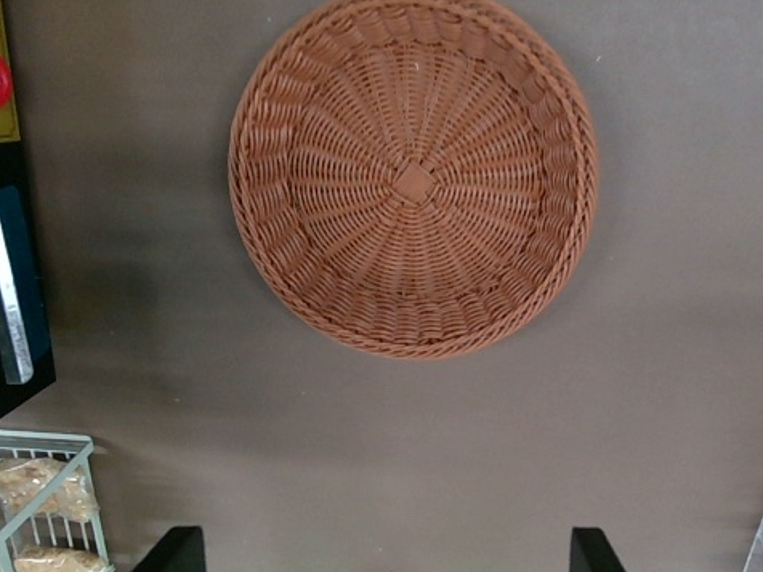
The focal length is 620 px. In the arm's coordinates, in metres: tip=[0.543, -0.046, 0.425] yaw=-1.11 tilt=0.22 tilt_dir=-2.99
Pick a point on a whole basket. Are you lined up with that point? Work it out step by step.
Whole basket: pixel (411, 169)
Where the gripper would land: (452, 226)
Error right in the picture ~ -0.035 m
Error up in the picture ~ 0.050 m
Picture right, in the arm's axes = (cos(yaw), sin(yaw)) = (cos(-1.11), sin(-1.11)) = (0.445, -0.896)
Picture up, in the arm's axes = (-sin(yaw), cos(yaw)) = (0.896, 0.445)
Move = error right * picture right + error up * picture up = -0.035 * (0.445, -0.896) + 0.050 * (0.896, 0.445) = (0.029, 0.054) m
New position = tip + move = (0.543, -0.046) + (0.029, 0.054) = (0.572, 0.008) m
Distance to move = sqrt(0.029**2 + 0.054**2) = 0.061 m
Lined up (within 0.02 m)? 0.061 >= 0.02, so no
